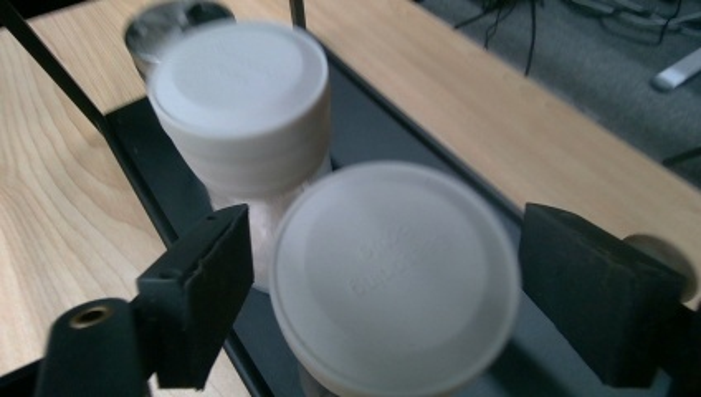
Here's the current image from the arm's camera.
Point (156,80) has a depth from the camera of 11.2 cm.
The straight-line distance between point (156,80) and point (306,181) is 5.8 cm.
In terms of distance to the camera, between point (596,172) and point (290,298) the larger belongs to point (596,172).
The distance from the camera to point (427,270) is 8.2 cm.
Measured in 3D, the distance from point (427,270) to point (415,212) is 1.5 cm.
Measured from the camera, point (415,212) is 9.0 cm away.
